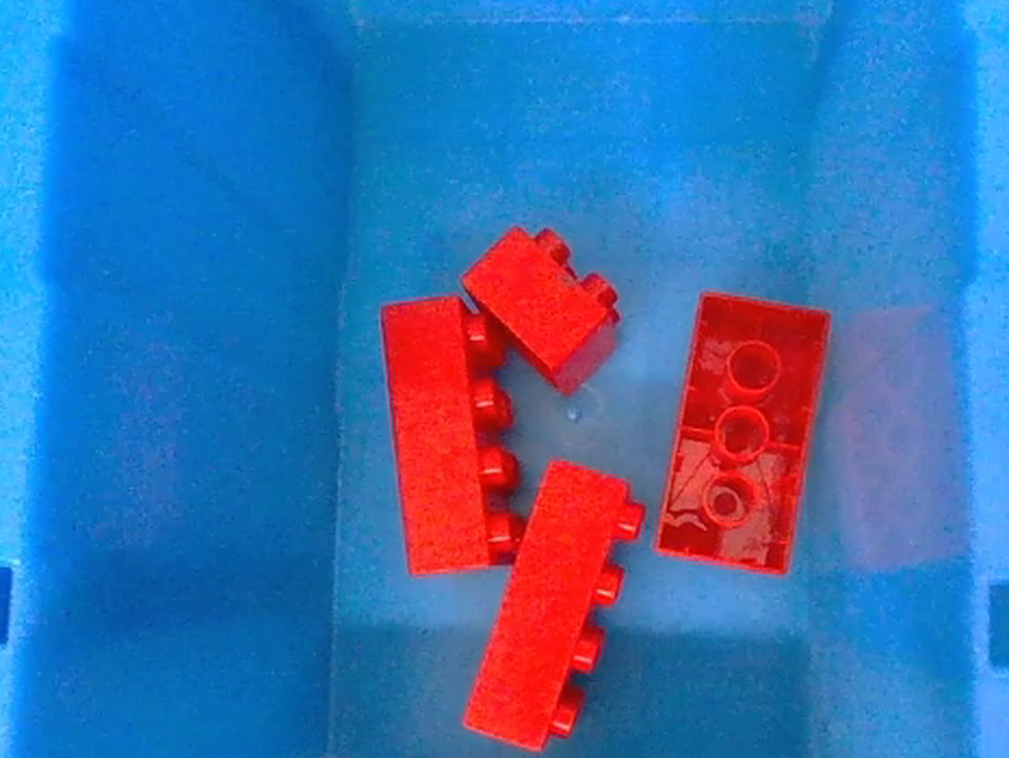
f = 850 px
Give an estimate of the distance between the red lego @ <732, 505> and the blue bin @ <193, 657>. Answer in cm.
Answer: 12.1 centimeters.
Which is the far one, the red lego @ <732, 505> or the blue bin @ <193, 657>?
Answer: The red lego.
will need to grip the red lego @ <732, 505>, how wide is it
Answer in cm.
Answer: 3.2 centimeters.
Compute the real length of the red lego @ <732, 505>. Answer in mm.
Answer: 63 millimeters.
